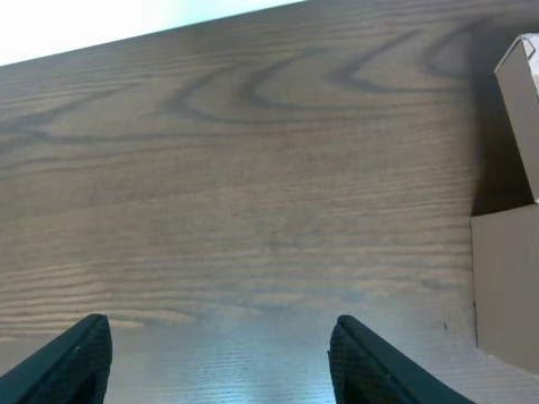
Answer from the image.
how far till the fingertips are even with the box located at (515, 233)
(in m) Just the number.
0.20
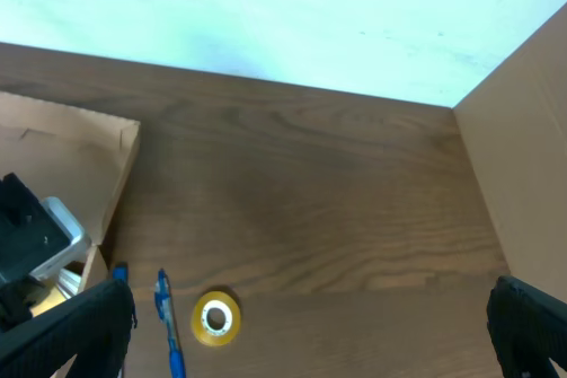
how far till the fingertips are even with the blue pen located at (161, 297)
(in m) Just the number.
0.24
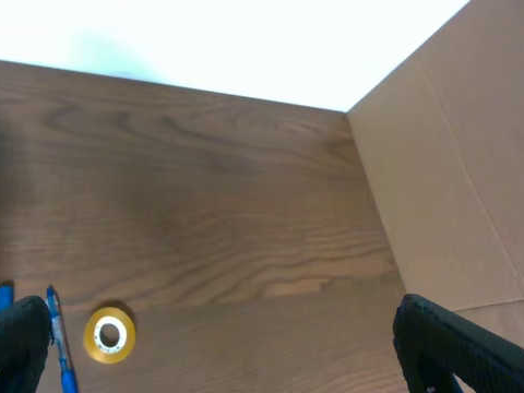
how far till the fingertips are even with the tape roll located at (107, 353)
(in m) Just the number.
0.20
